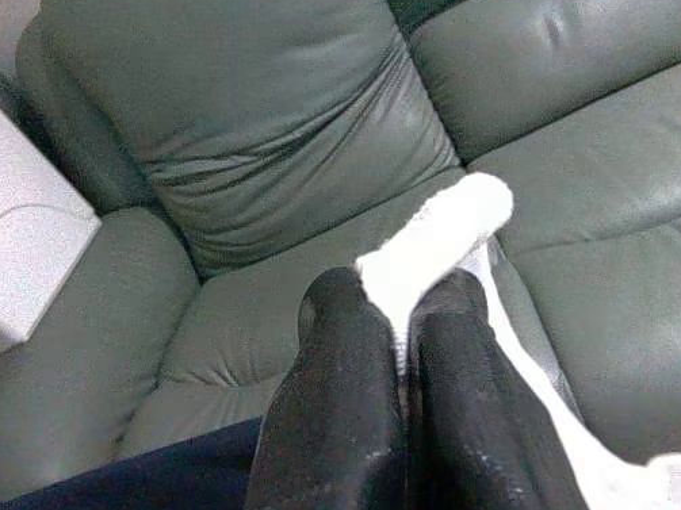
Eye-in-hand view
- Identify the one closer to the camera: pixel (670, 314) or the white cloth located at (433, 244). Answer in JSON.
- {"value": "white cloth located at (433, 244)"}
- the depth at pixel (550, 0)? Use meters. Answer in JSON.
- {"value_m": 0.830}
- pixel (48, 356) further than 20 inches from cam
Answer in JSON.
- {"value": true}
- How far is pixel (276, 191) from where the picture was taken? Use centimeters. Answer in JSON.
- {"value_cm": 91.7}
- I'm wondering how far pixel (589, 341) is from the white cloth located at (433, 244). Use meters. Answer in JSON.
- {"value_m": 0.485}
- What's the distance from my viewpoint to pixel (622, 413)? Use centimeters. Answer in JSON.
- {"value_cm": 48.4}
